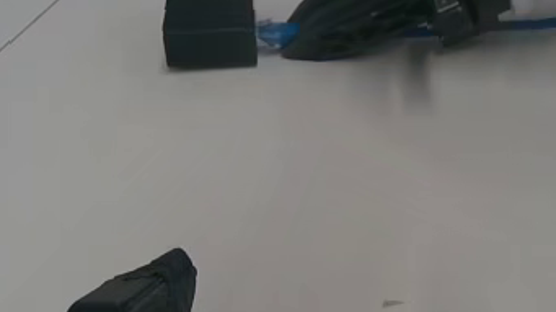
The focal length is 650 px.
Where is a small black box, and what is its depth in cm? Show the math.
Location: (209, 18)
Edge pixels: (163, 25), (254, 22)
Size in the image = √((254 − 163)² + (25 − 22)²) = 91 px
True size ≈ 4.3 cm
Distance = focal length × true size ÷ size in the image = 650 × 4.3 ÷ 91 = 30.7 cm
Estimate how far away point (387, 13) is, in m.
0.29
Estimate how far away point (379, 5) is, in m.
0.29
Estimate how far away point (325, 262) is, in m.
0.22
